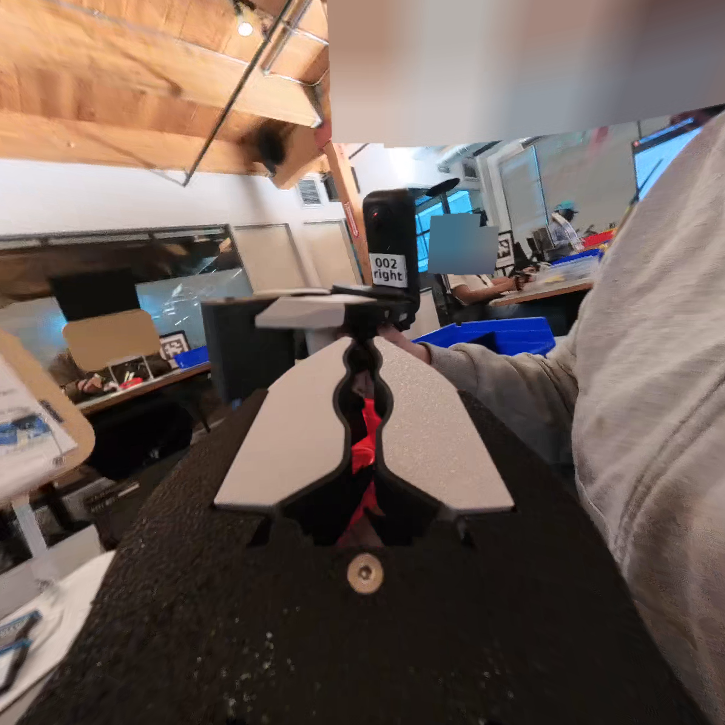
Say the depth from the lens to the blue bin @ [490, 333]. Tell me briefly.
Somewhere near 2.4 feet.
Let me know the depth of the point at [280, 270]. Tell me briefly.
Roughly 15.4 feet from the viewpoint.
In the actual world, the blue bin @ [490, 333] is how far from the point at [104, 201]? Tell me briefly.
Around 13.9 feet.
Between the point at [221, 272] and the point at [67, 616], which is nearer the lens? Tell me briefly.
Pretty sure it's the point at [67, 616].
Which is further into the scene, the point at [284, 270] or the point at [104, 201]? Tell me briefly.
The point at [284, 270] is the more distant one.
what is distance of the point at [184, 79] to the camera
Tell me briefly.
Roughly 8.5 feet.
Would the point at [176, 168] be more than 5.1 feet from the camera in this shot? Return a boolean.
True
